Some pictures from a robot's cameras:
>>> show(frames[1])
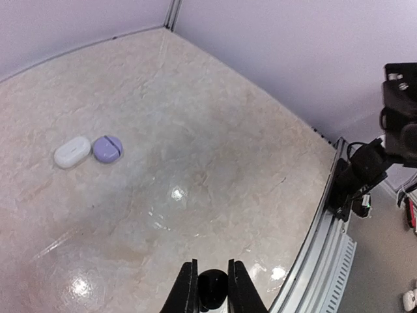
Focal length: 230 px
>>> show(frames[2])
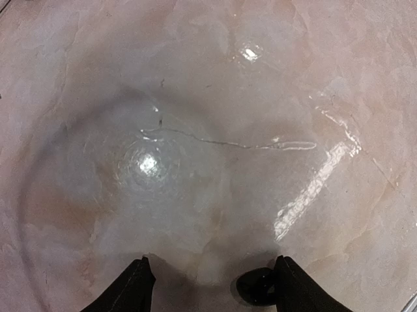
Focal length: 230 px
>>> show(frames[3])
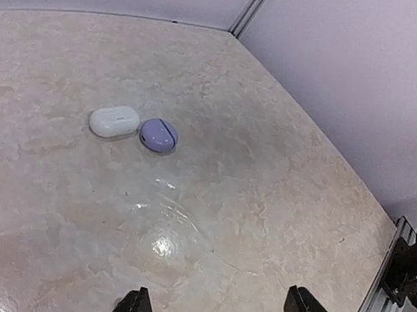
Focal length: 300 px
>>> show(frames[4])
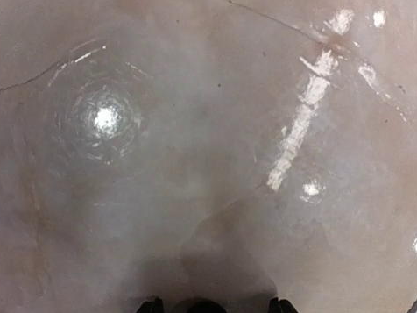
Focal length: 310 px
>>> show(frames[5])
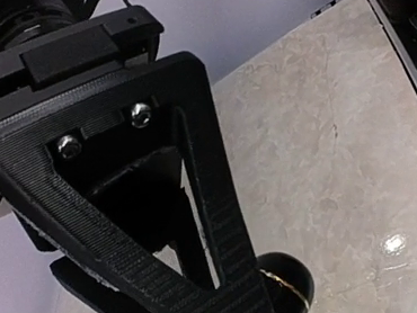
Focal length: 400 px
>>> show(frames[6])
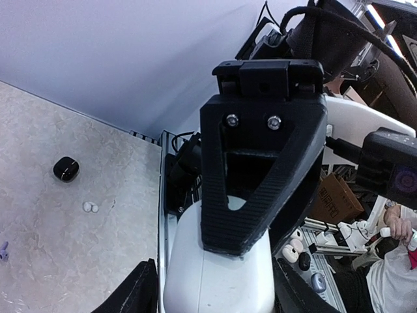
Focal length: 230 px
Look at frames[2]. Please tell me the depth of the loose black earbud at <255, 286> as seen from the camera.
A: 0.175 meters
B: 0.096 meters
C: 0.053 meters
B

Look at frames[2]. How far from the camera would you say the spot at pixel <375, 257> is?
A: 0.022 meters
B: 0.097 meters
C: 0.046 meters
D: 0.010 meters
B

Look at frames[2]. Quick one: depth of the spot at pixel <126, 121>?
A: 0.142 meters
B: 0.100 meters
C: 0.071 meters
B

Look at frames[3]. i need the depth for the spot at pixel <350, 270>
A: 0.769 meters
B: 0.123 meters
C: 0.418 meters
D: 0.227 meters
C

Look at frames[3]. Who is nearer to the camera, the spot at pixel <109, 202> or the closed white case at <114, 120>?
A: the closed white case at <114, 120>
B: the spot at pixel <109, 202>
B

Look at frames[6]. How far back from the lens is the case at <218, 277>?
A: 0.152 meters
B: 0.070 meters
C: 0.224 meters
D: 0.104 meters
B

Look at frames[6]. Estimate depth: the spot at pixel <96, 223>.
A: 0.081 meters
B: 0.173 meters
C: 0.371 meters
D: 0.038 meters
C

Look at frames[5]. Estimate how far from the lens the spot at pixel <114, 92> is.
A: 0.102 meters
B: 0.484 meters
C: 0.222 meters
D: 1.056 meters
A

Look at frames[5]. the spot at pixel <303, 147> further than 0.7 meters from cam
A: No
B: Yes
A

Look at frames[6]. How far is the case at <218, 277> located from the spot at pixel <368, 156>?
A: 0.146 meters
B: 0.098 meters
B

